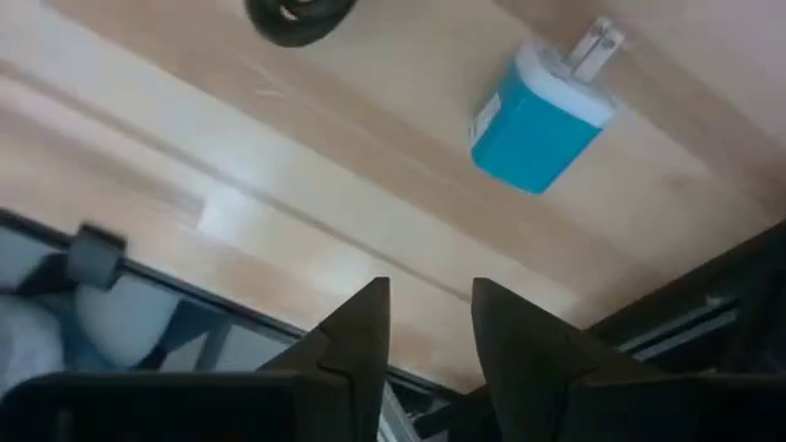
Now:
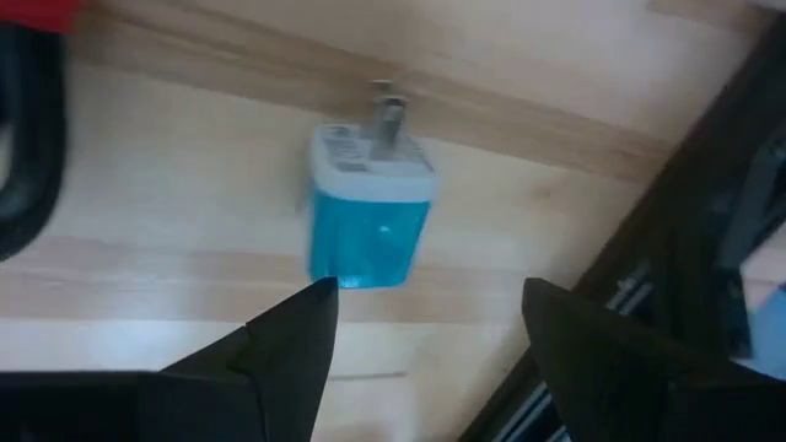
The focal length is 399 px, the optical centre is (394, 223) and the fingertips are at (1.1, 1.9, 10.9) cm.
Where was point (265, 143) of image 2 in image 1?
[474, 45]
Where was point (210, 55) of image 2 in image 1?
out of view
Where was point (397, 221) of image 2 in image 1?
[567, 135]
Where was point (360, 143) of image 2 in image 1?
[561, 64]
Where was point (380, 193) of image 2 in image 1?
[570, 103]
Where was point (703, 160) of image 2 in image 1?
out of view
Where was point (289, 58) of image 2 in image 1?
out of view
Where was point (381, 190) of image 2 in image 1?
[570, 102]
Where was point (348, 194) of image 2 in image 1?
[544, 93]
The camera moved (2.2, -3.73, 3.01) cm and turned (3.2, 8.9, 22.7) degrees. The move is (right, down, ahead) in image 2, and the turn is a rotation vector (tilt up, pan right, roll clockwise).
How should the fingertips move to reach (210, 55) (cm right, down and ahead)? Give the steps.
In image 1: out of view, so can't triangulate
Estimated depth ≈ 10.2 cm
Right of the camera = (x - centre x) * depth / focal length = (210 - 394) * 10.2 / 399 = -4.7 cm
Down from the camera = (y - centre y) * depth / focal length = (55 - 223) * 10.2 / 399 = -4.3 cm
From the fingertips = (right, down, depth) - fingertips = (-4.7, -4.3, 10.2) - (1.1, 1.9, 10.9) = (-5.8, -6.2, -0.7) cm
Is that point where the fingertips would close? no
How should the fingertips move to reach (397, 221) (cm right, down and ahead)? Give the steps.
In image 1: (567, 135)
Lens distortion: small
Corrected for the turn = (567, 135) rotated by (-3.2, -8.9, -22.7) degrees = (458, 117)
Shift in y = 117 - 221 = -104 px
Pixels from centre = 117 - 223 = -106 px
Depth = (focal length * move down - pixels from centre * move ahead) / shift = (399 * (-3.73) - (-106) * 3.01) / (-104) = (-1488.27 - (-319.06)) / (-104) = -1169.21 / (-104) = 11.2 cm
Right of the camera = (x - centre x) * depth / focal length = (397 - 394) * 11.2 / 399 = 0.1 cm
Down from the camera = (y - centre y) * depth / focal length = (221 - 223) * 11.2 / 399 = -0.1 cm
From the fingertips = (right, down, depth) - fingertips = (0.1, -0.1, 11.2) - (1.1, 1.9, 10.9) = (-1.0, -2.0, 0.3) cm
Is that point where the fingertips would close? maybe
